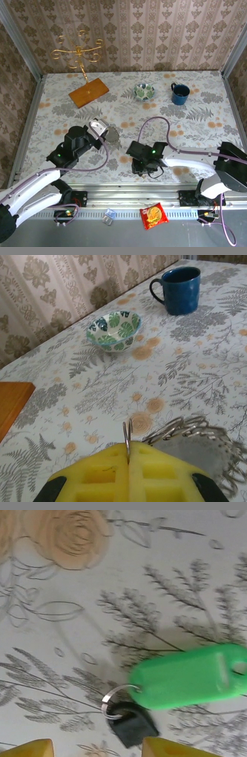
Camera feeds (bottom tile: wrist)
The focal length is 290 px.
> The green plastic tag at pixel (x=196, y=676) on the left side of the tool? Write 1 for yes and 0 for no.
0
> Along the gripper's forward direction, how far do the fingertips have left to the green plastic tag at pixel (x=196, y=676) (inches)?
1.0
